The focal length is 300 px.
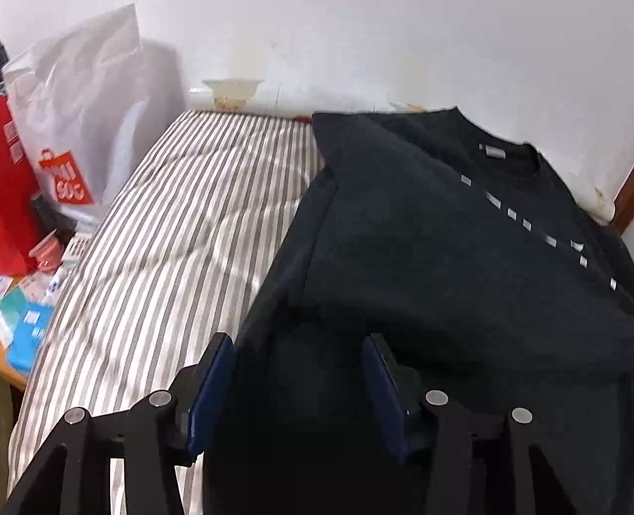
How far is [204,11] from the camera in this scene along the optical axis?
0.278 m

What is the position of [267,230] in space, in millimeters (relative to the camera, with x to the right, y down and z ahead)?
(-37, -20, 227)

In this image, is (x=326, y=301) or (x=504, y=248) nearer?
(x=326, y=301)

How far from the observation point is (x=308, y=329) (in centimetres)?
15.8

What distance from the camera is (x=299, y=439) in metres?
0.119

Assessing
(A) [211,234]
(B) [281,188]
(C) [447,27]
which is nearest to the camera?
(A) [211,234]

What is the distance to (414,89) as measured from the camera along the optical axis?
0.366 m

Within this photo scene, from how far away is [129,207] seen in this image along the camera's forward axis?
21.7cm

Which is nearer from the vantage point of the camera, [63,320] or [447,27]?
[63,320]

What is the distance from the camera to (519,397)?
0.495 ft

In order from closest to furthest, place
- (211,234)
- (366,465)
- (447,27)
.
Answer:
1. (366,465)
2. (211,234)
3. (447,27)

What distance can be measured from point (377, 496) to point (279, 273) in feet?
0.427

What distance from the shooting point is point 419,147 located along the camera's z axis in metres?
0.309

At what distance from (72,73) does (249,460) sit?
1.300 feet

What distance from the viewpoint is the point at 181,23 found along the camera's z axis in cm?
28.4

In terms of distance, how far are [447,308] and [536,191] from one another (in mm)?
330

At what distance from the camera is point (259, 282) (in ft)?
0.640

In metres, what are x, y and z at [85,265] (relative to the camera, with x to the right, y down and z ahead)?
(-0.167, 0.005, 0.173)

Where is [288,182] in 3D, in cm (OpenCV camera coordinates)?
(-2.6, -6.9, 27.2)

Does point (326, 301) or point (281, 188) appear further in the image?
point (281, 188)

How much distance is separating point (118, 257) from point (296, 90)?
0.284m

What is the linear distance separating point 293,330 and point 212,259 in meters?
0.083

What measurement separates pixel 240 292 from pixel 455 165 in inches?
11.25
